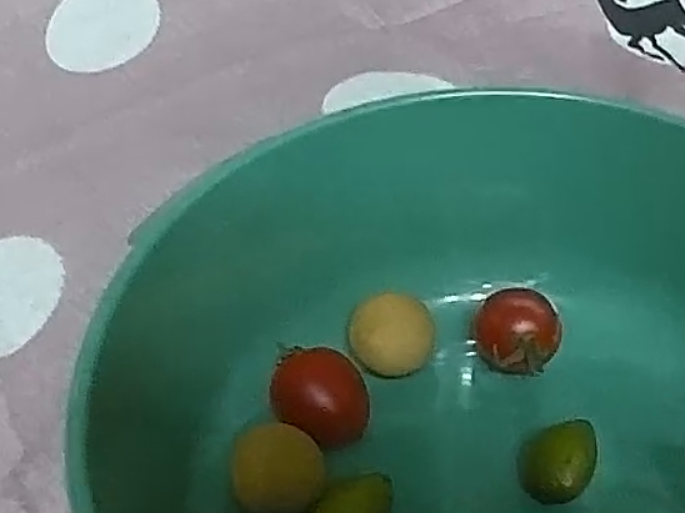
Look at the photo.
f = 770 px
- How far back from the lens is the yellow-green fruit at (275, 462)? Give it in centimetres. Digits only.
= 20.5
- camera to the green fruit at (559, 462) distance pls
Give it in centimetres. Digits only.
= 21.1
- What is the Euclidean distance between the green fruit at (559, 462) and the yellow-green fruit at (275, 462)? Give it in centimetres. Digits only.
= 7.8
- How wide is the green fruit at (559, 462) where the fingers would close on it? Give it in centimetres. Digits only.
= 2.2
